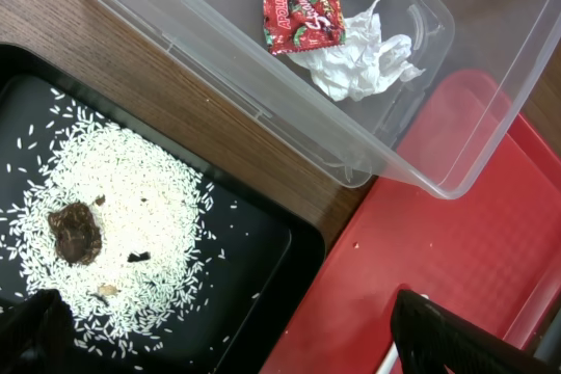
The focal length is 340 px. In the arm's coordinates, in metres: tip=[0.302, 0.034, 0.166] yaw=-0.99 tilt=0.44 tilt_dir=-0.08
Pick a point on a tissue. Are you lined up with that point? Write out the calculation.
Tissue: at (356, 68)
Going straight down, the gripper lands at: (167, 206)
Offset right in the picture: about 0.132 m
Offset up in the picture: about 0.105 m
Picture right, in the arm's axes = (cos(yaw), sin(yaw)) = (cos(-0.99), sin(-0.99)) = (0.549, -0.836)
Picture up, in the arm's axes = (-sin(yaw), cos(yaw)) = (0.836, 0.549)
Move = offset right * picture right + offset up * picture up = 0.132 * (0.549, -0.836) + 0.105 * (0.836, 0.549) = (0.160, -0.053) m
New position = tip + move = (0.302, 0.034) + (0.160, -0.053) = (0.462, -0.019) m
Length of the move = sqrt(0.160^2 + (-0.053)^2) = 0.169 m
Lined up (within 0.02 m)? 0.169 >= 0.02, so no
